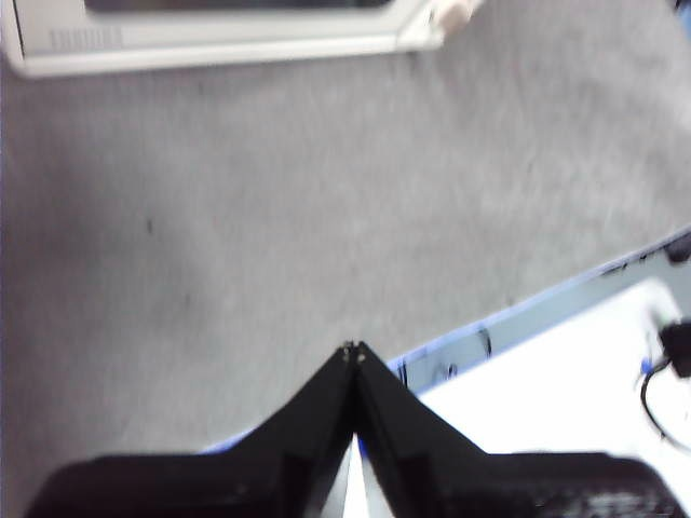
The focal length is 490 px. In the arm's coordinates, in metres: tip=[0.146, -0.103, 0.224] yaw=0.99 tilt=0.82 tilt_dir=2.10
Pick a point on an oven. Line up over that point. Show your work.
Oven: pixel (227, 48)
Spot straight below the gripper: (204, 417)
Gap right in the image ~ -0.016 m (measured in the arm's xy plane; from this camera angle, the point appears right of the landing spot)
Gap up in the image ~ 0.255 m
Image right, in the arm's axes = (cos(yaw), sin(yaw)) = (cos(0.99), sin(0.99)) = (0.549, 0.836)
Image up, in the arm's axes = (-sin(yaw), cos(yaw)) = (-0.836, 0.549)
Move = gap right * image right + gap up * image up = -0.016 * (0.549, 0.836) + 0.255 * (-0.836, 0.549) = (-0.222, 0.127) m
Goal = tip + move = (0.146, -0.103) + (-0.222, 0.127) = (-0.076, 0.024) m
Length of the move = sqrt((-0.222)**2 + 0.127**2) = 0.256 m
Lined up before the move (within 0.02 m)? 0.256 >= 0.02, so no
